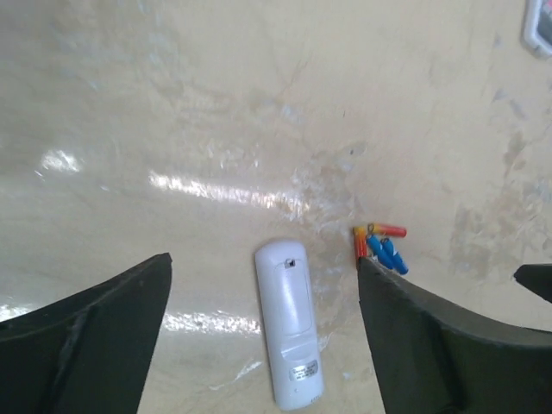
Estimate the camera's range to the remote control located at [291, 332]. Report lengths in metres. 0.278 metres
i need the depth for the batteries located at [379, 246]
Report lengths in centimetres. 33.2 centimetres
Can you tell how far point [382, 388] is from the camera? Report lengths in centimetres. 11.2 centimetres
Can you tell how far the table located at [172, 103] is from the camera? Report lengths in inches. 10.4 inches
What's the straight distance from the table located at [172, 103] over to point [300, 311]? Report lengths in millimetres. 198 millimetres
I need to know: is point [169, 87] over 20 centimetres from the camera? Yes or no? yes
